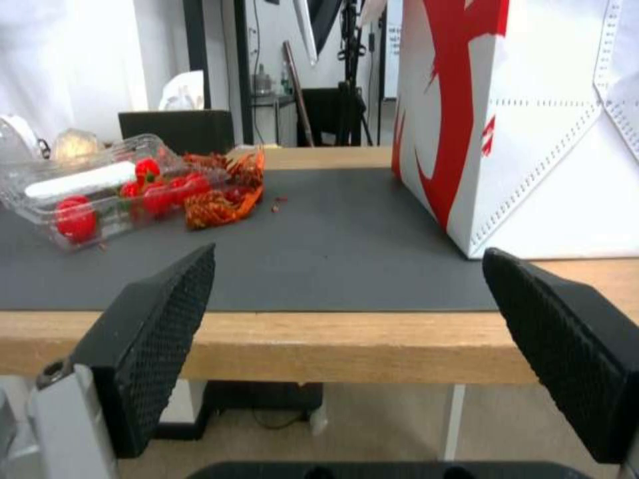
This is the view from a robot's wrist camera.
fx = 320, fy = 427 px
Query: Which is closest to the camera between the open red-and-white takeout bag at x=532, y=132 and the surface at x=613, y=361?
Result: the surface at x=613, y=361
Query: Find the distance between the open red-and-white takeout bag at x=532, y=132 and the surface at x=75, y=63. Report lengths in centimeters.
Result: 93.7 centimeters
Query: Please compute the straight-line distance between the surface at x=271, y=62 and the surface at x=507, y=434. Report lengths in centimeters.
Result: 250.5 centimeters
